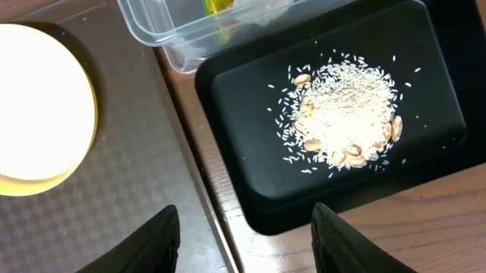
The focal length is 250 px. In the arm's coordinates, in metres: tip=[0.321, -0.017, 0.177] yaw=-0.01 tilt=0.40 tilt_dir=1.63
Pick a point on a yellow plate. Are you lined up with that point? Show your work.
Yellow plate: at (48, 98)
Going straight down, the gripper lands at: (246, 162)
Gap right in the image ~ -0.229 m
Gap up in the image ~ 0.072 m
Image right, in the arm's axes = (cos(yaw), sin(yaw)) = (cos(-0.01), sin(-0.01)) = (1.000, -0.010)
Image up, in the arm's axes = (-sin(yaw), cos(yaw)) = (0.010, 1.000)
Move = gap right * image right + gap up * image up = -0.229 * (1.000, -0.010) + 0.072 * (0.010, 1.000) = (-0.228, 0.074) m
Target = tip + move = (0.321, -0.017) + (-0.228, 0.074) = (0.093, 0.057) m
Length of the move = sqrt((-0.228)**2 + 0.074**2) = 0.240 m
Lined up (within 0.02 m)? 0.240 >= 0.02, so no
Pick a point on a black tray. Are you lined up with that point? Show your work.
Black tray: at (375, 29)
Going straight down, the gripper lands at: (246, 162)
Gap right in the image ~ 0.140 m
Gap up in the image ~ 0.146 m
Image right, in the arm's axes = (cos(yaw), sin(yaw)) = (cos(-0.01), sin(-0.01)) = (1.000, -0.010)
Image up, in the arm's axes = (-sin(yaw), cos(yaw)) = (0.010, 1.000)
Move = gap right * image right + gap up * image up = 0.140 * (1.000, -0.010) + 0.146 * (0.010, 1.000) = (0.141, 0.145) m
Target = tip + move = (0.321, -0.017) + (0.141, 0.145) = (0.462, 0.128) m
Length of the move = sqrt(0.141**2 + 0.145**2) = 0.202 m
Lined up (within 0.02 m)? 0.202 >= 0.02, so no
